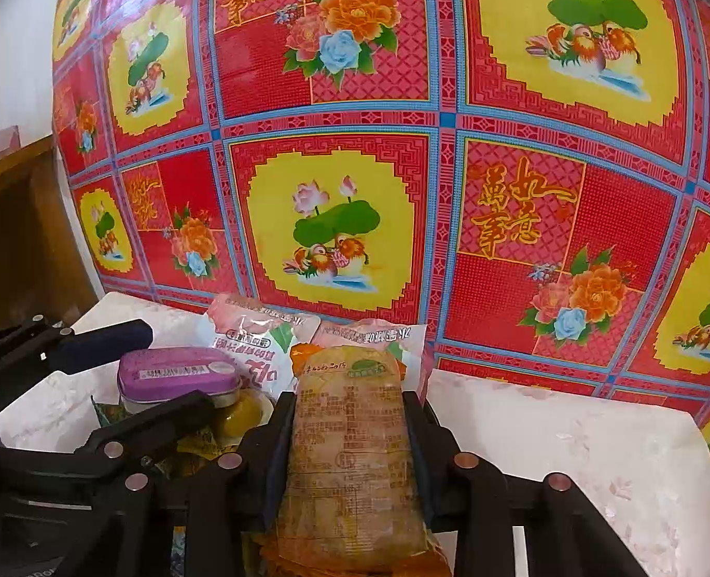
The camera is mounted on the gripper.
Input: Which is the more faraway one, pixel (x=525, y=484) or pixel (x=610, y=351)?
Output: pixel (x=610, y=351)
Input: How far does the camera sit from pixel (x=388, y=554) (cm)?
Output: 5.8
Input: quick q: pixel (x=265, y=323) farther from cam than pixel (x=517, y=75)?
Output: yep
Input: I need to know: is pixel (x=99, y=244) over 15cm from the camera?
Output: yep
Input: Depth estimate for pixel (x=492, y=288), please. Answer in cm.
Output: 17.8
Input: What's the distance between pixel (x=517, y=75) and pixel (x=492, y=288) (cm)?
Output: 12.2
